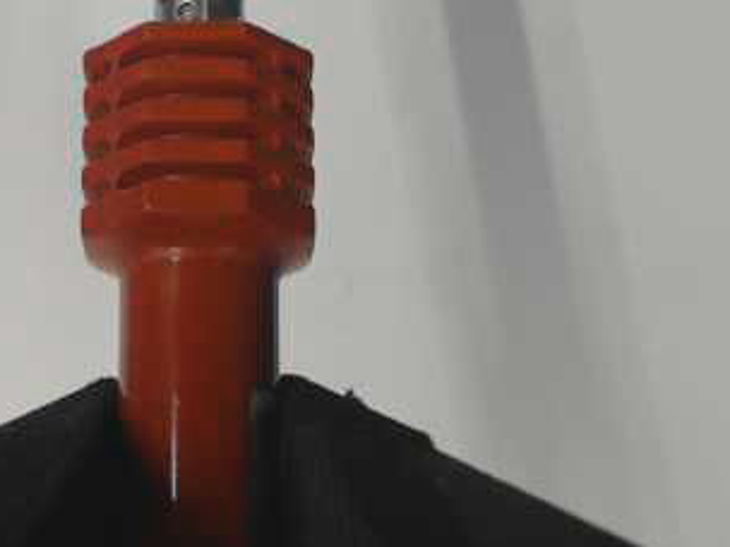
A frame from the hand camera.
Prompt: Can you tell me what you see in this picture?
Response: I see an orange-red handle with a ridged collar and a bit of metal at its top, between two black gripper fingers, against a plain pale grey background with a soft shadow.

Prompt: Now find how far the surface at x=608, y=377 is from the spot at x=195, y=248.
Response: Approximately 0.131 meters

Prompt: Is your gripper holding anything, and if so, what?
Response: Yes, I'm holding an orange-red handle with a ridged collar.

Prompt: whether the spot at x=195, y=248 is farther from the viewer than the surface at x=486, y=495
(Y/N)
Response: Y

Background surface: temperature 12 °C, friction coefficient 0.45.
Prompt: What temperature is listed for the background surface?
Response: The background surface is listed at 12 °C.

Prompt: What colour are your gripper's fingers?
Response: My gripper's fingers are black.

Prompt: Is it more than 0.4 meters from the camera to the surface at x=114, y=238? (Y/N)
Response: N

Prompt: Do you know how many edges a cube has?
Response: A cube has twelve edges.

